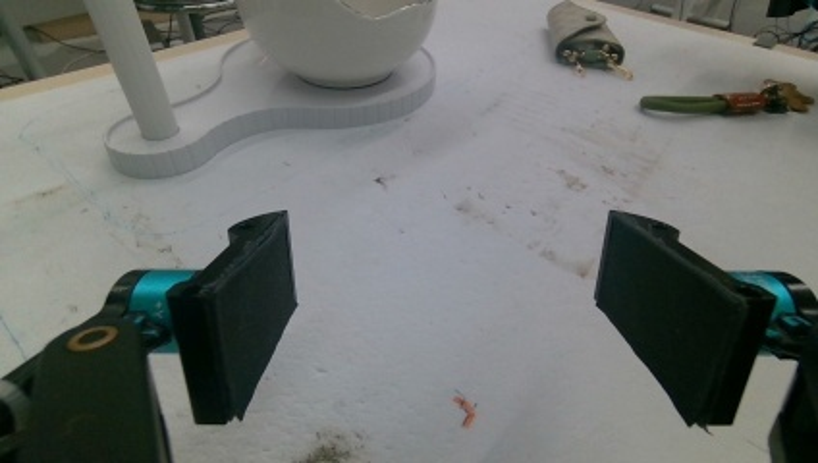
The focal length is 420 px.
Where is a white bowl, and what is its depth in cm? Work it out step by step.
Location: (338, 41)
Opposite edges: (257, 43), (421, 43)
Span in pixels = 421 - 257 = 164 px
Real span ≈ 10.8 cm
Depth = focal length × real span / span in pixels = 420 × 10.8 / 164 = 27.7 cm
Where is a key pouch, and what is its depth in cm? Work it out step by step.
Location: (587, 45)
Opposite edges: (550, 34), (614, 34)
Span in pixels = 614 - 550 = 64 px
Real span ≈ 5.8 cm
Depth = focal length × real span / span in pixels = 420 × 5.8 / 64 = 38.1 cm
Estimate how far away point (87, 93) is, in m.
0.304
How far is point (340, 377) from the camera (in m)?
0.155
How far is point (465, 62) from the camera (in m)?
0.396
